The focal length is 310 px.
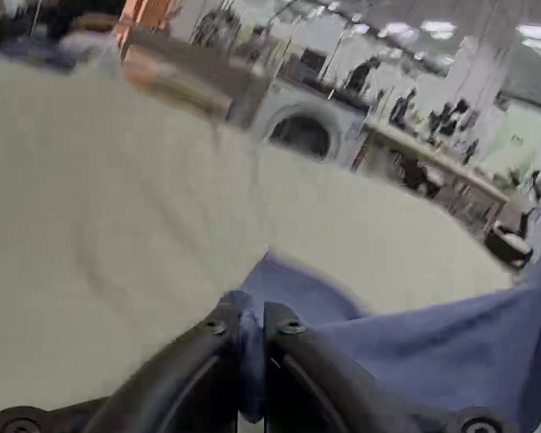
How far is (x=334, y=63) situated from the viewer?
7.64m

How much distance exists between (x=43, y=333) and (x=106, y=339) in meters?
0.07

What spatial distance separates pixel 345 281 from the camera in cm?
57.4

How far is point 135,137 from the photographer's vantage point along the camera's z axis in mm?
656

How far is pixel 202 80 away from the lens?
1.62m

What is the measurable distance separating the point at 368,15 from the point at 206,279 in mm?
8916

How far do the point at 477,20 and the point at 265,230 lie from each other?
7843mm

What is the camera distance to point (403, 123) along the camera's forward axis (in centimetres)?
652.4

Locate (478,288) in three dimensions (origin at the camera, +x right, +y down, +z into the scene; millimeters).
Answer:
(610, 230, 793)

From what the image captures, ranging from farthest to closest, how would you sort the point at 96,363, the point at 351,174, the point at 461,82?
1. the point at 461,82
2. the point at 351,174
3. the point at 96,363

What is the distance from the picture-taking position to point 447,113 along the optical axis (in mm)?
4245

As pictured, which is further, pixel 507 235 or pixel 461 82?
pixel 461 82

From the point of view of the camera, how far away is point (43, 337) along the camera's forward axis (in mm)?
243

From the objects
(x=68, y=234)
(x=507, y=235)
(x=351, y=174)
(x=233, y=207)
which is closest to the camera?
(x=68, y=234)

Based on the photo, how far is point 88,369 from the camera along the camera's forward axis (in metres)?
0.25

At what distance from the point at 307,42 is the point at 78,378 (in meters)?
8.57

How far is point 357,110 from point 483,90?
6233mm

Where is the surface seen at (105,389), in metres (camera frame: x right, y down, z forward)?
(-0.149, 0.170, 0.242)

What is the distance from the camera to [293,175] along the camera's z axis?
36.16 inches

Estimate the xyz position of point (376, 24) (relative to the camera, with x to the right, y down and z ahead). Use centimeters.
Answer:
(300.5, -506.1, 709.2)

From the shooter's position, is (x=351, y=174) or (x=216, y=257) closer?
(x=216, y=257)

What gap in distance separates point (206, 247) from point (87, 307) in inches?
8.35

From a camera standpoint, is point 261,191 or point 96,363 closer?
point 96,363
